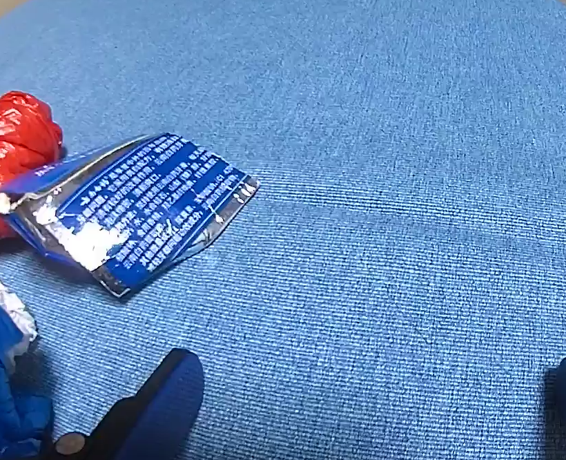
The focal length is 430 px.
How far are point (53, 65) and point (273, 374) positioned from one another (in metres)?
0.303

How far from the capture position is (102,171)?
143 millimetres

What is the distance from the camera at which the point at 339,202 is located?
0.152 meters

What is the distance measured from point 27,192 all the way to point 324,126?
12.2 centimetres

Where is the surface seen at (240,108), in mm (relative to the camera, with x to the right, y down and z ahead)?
(-22, -57, 197)

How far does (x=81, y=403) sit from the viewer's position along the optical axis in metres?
0.121

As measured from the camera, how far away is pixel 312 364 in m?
0.117

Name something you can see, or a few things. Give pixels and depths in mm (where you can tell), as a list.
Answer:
- torn blue wrapper (141, 206): 141 mm
- red bag (3, 157)

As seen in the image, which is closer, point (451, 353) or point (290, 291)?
point (451, 353)

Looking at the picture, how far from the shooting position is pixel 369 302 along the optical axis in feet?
0.412

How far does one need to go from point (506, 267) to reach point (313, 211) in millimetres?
69

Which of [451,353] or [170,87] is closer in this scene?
[451,353]

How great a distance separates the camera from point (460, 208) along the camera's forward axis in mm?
140

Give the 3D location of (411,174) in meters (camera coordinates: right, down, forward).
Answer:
(0.048, -0.021, 0.154)

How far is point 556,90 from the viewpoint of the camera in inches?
6.83

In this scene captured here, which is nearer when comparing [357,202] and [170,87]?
[357,202]

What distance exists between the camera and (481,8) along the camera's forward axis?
23.6 cm

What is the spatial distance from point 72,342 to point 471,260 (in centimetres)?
14.0
